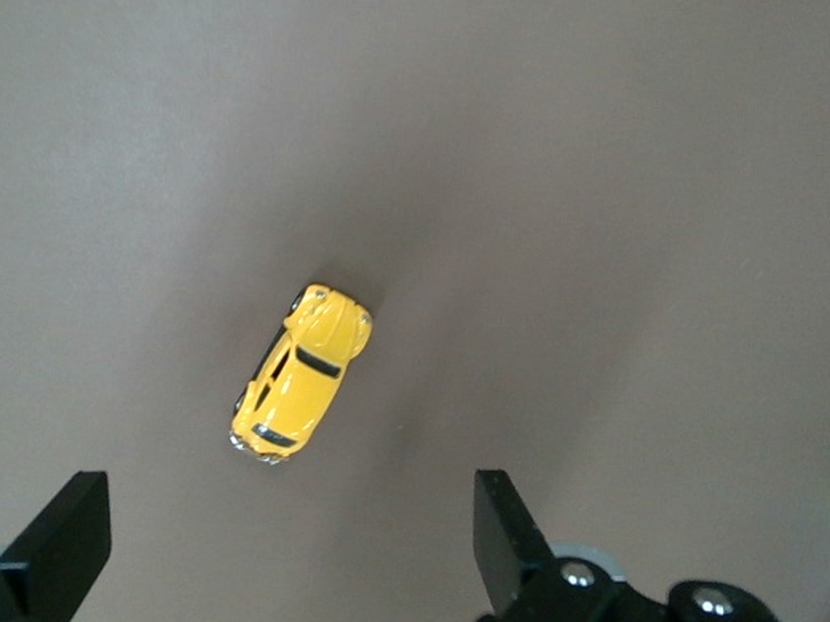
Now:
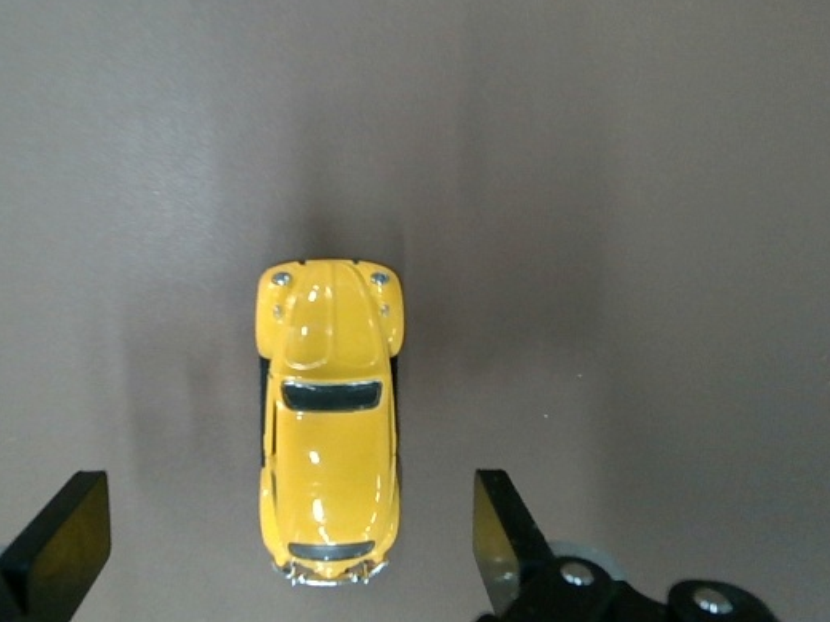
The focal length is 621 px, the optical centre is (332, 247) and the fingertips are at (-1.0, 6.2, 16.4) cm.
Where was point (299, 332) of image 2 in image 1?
[316, 324]
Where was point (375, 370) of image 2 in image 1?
[342, 362]
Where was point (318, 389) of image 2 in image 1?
[312, 357]
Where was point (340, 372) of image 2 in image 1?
[326, 354]
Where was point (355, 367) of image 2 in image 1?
[334, 355]
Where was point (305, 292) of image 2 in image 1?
[328, 306]
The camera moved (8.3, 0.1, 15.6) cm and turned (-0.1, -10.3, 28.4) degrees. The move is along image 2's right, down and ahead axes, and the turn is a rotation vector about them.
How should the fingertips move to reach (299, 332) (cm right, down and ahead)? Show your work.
In image 1: (316, 324)
Lens distortion: small
With the camera's turn undone = (316, 324) rotated by (0.1, 10.3, -28.4) degrees = (463, 295)
Parallax in x = 463 - 299 = 164 px
Pixels from centre = 463 - 332 = 131 px
Depth = (focal length × move right - pixels from centre × move ahead) / parallax = (621 × 8.3 - 131 × 15.6) / 164 = (5154.3 - 2043.6) / 164 = 3110.7 / 164 = 19.0 cm
Right of the camera = (x - centre x) × depth / focal length = (299 - 332) × 19.0 / 621 = -1.0 cm
Down from the camera = (y - centre y) × depth / focal length = (332 - 247) × 19.0 / 621 = 2.6 cm
Offset = (right, down, depth) - fingertips = (-1.0, 2.6, 19.0) - (-1.0, 6.2, 16.4) = (0.0, -3.6, 2.6) cm
Is that point where the fingertips would close? no
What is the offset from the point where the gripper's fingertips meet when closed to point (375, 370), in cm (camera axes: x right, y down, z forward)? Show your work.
In image 1: (342, 362)
Lens distortion: small
With the camera's turn undone = (342, 362) rotated by (0.1, 10.3, -28.4) degrees = (506, 317)
Parallax in x = 506 - 375 = 131 px
Pixels from centre = 506 - 332 = 174 px
Depth = (focal length × move right - pixels from centre × move ahead) / parallax = (621 × 8.3 - 174 × 15.6) / 131 = (5154.3 - 2714.4) / 131 = 2439.9 / 131 = 18.6 cm
Right of the camera = (x - centre x) × depth / focal length = (375 - 332) × 18.6 / 621 = 1.3 cm
Down from the camera = (y - centre y) × depth / focal length = (370 - 247) × 18.6 / 621 = 3.7 cm
Offset = (right, down, depth) - fingertips = (1.3, 3.7, 18.6) - (-1.0, 6.2, 16.4) = (2.3, -2.5, 2.2) cm
Is that point where the fingertips would close? no
